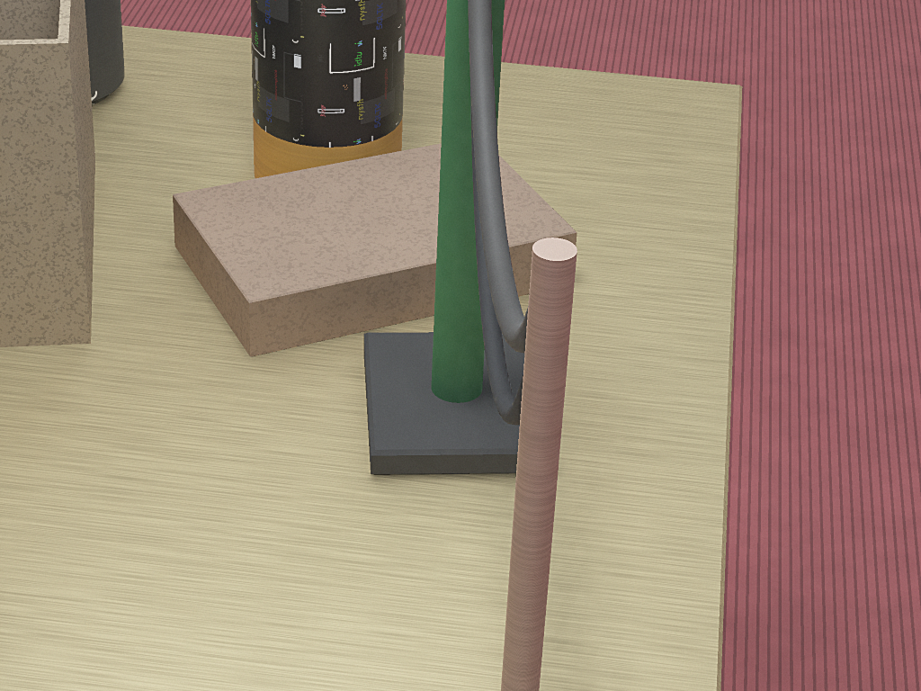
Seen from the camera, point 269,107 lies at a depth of 113 cm.
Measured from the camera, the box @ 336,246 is 105 cm away.
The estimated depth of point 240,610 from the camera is 86 cm.
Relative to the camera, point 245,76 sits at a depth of 129 cm.
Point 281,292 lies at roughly 101 cm from the camera.
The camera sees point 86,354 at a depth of 102 cm.
